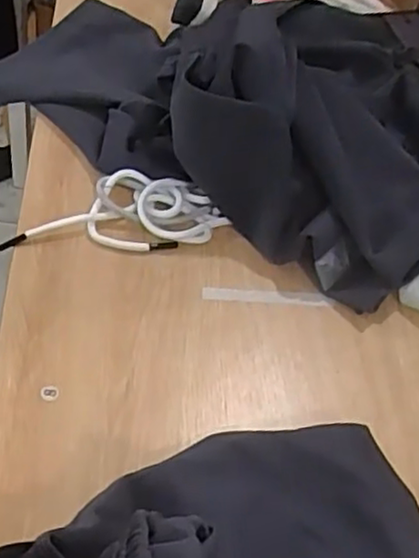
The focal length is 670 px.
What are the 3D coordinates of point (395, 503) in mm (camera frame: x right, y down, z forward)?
(100, 122, 384)

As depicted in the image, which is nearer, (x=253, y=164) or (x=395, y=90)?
(x=253, y=164)

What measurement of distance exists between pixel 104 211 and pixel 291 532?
27.6 centimetres

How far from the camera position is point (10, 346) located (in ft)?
1.470

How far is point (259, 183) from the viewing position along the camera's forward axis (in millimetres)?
524

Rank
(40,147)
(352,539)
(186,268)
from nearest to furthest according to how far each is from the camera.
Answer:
(352,539) → (186,268) → (40,147)

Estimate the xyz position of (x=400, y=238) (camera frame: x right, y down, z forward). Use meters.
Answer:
(0.136, -0.029, 0.505)

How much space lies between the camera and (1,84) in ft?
2.070

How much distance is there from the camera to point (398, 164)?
55.6cm

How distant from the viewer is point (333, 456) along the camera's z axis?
401 millimetres

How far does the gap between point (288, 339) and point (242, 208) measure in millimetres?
115

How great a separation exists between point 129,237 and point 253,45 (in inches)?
6.61

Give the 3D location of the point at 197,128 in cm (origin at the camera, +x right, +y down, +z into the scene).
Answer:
(-1.0, -11.3, 50.6)

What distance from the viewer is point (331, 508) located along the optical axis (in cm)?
38.3

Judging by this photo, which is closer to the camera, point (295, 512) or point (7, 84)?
point (295, 512)

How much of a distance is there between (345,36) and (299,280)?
22.6 cm

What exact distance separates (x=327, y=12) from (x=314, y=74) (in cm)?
7.9

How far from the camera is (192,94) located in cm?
48.2

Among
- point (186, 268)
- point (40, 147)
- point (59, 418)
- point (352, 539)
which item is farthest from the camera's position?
point (40, 147)

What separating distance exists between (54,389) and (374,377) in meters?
0.216

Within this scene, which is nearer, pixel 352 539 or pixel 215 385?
pixel 352 539

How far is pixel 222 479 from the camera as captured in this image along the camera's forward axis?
39.0 cm

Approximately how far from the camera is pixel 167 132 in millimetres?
579
